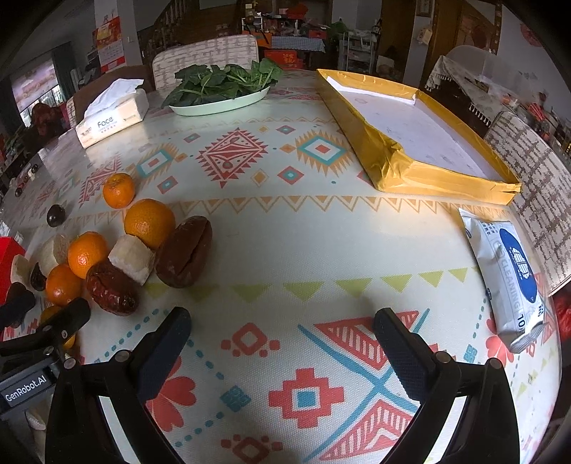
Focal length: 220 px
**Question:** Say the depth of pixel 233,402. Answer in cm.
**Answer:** approximately 8.8 centimeters

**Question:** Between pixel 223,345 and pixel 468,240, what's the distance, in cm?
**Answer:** approximately 20.8 centimeters

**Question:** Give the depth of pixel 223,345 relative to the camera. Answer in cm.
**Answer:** approximately 10.5 centimeters

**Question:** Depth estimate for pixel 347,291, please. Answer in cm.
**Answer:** approximately 12.2 centimeters

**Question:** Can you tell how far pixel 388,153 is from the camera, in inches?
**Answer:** approximately 5.5 inches

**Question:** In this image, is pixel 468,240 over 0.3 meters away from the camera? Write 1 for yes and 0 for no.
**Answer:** 0

